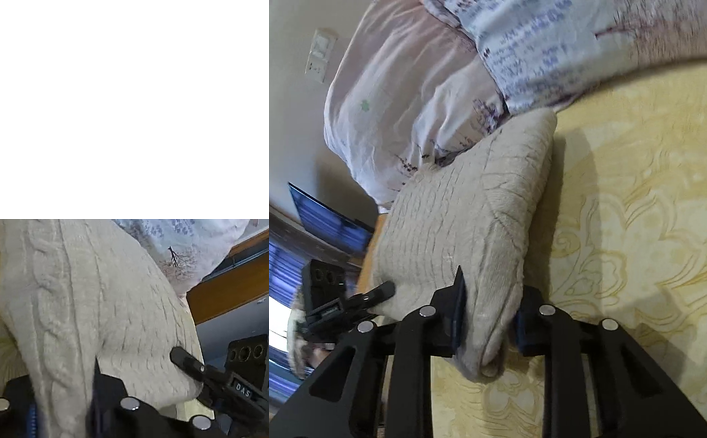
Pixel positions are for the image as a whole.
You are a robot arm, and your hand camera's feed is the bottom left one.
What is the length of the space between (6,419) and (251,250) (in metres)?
2.01

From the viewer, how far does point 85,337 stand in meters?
0.10

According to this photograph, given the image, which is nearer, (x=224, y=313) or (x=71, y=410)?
(x=71, y=410)

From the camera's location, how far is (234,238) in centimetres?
54.7

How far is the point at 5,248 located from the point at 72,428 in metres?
0.09

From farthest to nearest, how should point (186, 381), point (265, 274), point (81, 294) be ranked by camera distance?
point (265, 274)
point (186, 381)
point (81, 294)

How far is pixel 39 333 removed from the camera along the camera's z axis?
0.09m

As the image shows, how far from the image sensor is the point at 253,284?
1722 mm

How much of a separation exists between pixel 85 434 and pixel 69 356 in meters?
0.03

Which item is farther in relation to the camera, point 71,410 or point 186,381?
point 186,381

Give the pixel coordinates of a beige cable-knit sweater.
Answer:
(67, 265)

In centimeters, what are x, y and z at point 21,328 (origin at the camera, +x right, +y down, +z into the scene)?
(-4.4, 0.0, 8.6)

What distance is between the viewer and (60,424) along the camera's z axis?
8.3cm

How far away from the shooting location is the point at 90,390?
0.09 m

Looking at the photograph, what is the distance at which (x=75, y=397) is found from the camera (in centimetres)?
8.7

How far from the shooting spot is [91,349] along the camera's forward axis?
0.316ft

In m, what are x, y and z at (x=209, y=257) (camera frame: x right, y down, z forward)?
(0.180, -0.154, 0.516)

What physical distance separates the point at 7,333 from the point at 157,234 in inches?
13.05
